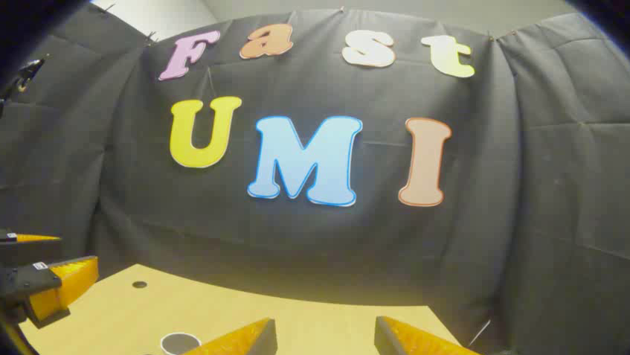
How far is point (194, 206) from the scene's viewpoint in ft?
1.999

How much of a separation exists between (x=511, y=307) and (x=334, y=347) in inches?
21.32

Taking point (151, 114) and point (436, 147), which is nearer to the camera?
point (436, 147)

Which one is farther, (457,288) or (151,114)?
(151,114)

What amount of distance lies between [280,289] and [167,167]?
526 mm

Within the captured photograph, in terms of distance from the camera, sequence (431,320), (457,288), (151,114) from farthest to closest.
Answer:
(151,114) > (457,288) > (431,320)

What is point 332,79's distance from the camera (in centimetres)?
58.1

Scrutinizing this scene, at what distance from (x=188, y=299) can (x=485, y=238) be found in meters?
0.814

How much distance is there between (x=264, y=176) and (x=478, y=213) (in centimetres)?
58.3

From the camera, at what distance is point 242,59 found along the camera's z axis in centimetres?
61.1

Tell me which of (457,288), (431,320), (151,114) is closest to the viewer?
(431,320)

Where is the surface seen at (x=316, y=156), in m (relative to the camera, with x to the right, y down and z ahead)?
(0.003, -0.058, 0.577)

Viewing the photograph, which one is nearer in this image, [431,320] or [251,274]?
[431,320]

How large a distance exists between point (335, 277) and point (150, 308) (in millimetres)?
475

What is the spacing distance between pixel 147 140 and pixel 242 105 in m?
0.359

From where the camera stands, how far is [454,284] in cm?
52.5

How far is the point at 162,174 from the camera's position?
624 millimetres

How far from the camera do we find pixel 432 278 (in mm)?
535

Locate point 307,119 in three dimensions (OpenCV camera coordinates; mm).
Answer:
(-20, -167, 584)

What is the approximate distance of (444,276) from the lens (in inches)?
20.89

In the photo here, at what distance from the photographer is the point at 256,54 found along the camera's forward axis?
60.7 centimetres

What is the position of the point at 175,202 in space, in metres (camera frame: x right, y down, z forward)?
(-0.412, 0.068, 0.615)

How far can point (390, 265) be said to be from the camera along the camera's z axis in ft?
1.800
